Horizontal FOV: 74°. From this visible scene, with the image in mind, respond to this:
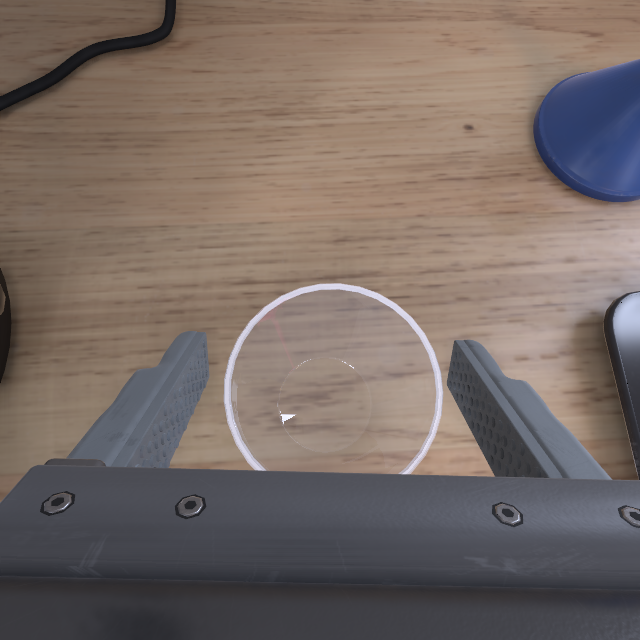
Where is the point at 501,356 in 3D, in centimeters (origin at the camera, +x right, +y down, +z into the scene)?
(9.2, 1.8, 21.3)

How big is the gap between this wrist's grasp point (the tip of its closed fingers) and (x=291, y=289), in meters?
0.067

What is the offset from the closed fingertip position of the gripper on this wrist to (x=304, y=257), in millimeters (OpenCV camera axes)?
(-12, -48, 61)

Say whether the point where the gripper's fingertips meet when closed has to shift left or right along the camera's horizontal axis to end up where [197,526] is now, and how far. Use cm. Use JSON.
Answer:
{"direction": "left", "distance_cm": 2.2}

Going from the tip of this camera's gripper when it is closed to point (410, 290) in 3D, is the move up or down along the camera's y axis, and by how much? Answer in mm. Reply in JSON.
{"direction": "up", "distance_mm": 30}

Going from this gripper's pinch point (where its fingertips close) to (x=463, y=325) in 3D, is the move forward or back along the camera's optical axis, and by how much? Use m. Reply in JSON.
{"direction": "forward", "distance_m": 0.054}

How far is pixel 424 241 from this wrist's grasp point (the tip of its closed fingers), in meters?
0.102

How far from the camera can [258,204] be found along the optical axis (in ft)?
0.761

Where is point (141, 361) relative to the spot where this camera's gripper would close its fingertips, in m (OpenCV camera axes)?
(-0.091, 0.005, 0.044)

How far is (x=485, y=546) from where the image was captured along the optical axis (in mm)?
62

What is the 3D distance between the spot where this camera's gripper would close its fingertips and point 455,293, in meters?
0.094

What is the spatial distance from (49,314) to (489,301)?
22.5 centimetres

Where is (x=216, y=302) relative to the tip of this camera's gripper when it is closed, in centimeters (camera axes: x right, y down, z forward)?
(-5.7, -2.4, 5.3)

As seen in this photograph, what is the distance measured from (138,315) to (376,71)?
0.659 feet

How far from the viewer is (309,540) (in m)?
0.062

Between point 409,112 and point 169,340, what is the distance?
18.9 cm

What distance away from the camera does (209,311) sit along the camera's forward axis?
21.5 centimetres

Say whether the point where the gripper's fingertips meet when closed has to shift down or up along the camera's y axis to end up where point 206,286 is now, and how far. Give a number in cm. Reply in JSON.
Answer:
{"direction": "up", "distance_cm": 3.2}

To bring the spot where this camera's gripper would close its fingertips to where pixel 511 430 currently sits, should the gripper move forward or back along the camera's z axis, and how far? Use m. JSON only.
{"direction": "back", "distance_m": 0.051}

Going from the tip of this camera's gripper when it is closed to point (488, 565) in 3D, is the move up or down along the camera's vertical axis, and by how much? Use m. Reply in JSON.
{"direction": "down", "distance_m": 0.019}
